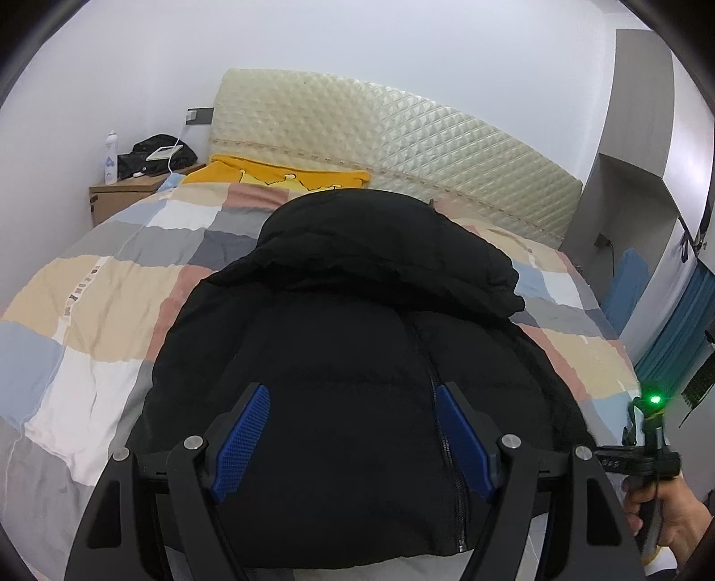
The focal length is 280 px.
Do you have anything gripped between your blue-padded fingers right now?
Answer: No, my fingers are open with nothing held between them.
Camera distance of the spot at (x=513, y=374)? No need to be exact. Tell me briefly.
Answer: About 32 cm from the camera.
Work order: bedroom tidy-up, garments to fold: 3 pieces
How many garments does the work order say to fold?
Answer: 3 pieces
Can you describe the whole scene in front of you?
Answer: I'm looking at a bed with a patchwork-patterned sheet and a cream quilted headboard, with a large black padded garment spread over it. A nightstand with a bottle and a dark bundle is on the left, and grey and white cabinets are on the right. At the lower right, a hand is holding a black device with a green light.
Find the distance between the spot at (x=325, y=268) and the camera. No need to be exact. Tell me briefly.
Answer: Estimated at 37 cm.
Give the depth of the black jacket at (x=358, y=356) relative to the camera. No need to be exact. Tell me briefly.
Answer: Looks like 29 cm.
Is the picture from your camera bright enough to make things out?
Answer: Yes, the room is evenly lit and most of the view is clear, though the far right edge is a little blurry.
Estimate the distance that separates the spot at (x=562, y=311) and the black jacket at (x=358, y=356). No need to be exact. Tell me briefly.
Answer: About 80 cm, straight-line.
